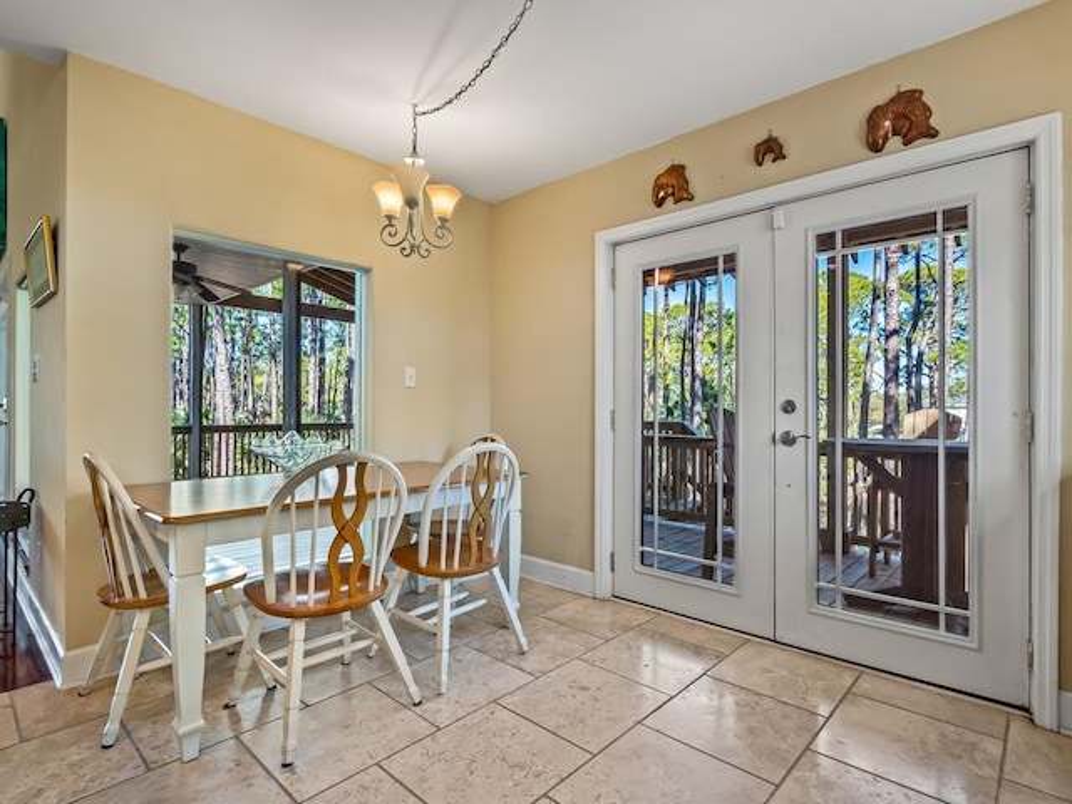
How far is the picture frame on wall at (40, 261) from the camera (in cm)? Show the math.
Edge pixels: (39, 218), (44, 304)
True size ≈ 36.3 cm
Apparent size = √((44 - 39)² + (304 - 218)²) = 86 px
Focal length ≈ 570 px
Distance = focal length · true size / apparent size = 570 · 36.3 / 86 = 240.6 cm
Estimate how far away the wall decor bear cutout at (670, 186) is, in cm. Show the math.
Edge pixels: (651, 189), (689, 181)
True size ≈ 19.8 cm
Apparent size = √((689 - 651)² + (189 - 181)²) = 39 px
Distance = focal length · true size / apparent size = 570 · 19.8 / 39 = 289.4 cm
